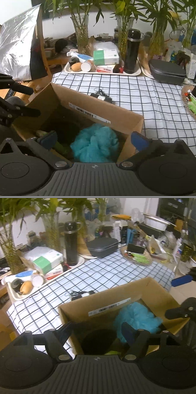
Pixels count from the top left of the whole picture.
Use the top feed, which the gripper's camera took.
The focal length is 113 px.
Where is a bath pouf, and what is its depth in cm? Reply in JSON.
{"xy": [96, 144], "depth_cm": 24.1}
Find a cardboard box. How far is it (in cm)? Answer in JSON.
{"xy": [96, 108], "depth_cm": 26.8}
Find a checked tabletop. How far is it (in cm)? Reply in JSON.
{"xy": [149, 96], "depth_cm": 46.3}
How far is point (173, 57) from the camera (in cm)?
55.6
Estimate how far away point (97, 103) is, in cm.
25.4
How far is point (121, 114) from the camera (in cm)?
24.0
